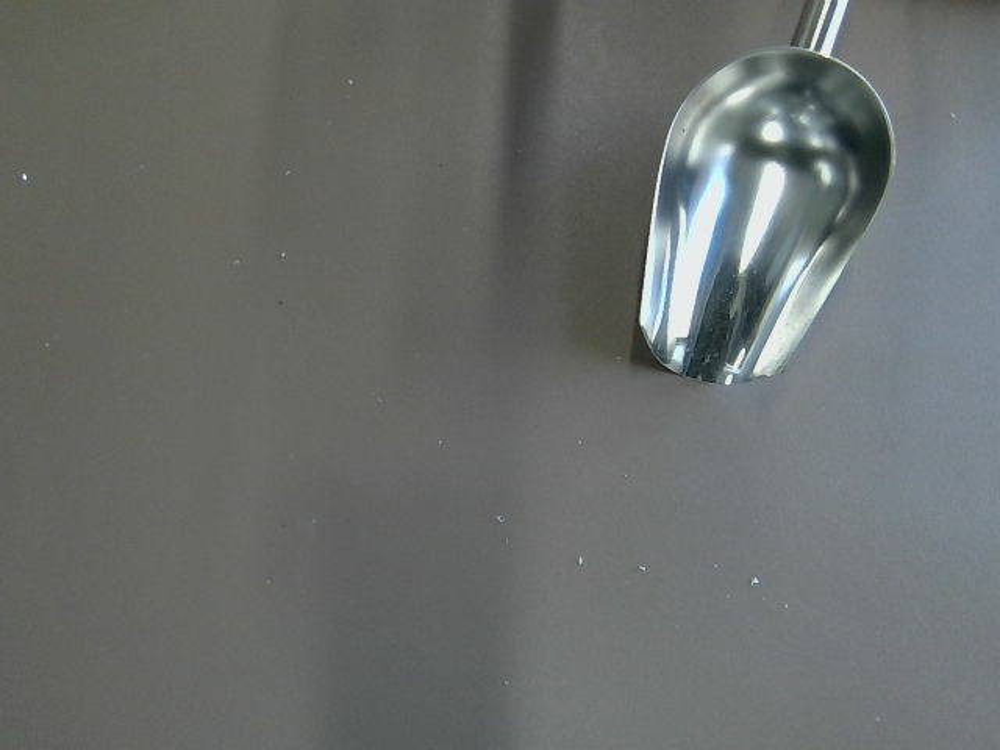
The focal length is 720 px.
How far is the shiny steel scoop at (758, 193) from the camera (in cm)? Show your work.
Real size ~ 14.8 cm
Endpoints: (662, 365), (835, 58)
Size in the image = sqrt((835 - 662)**2 + (365 - 58)**2) = 352 px
Distance = focal length * real size / size in the image = 720 * 14.8 / 352 = 30.3 cm
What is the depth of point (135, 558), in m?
0.351
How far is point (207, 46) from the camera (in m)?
0.374
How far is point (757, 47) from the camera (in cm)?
35.9
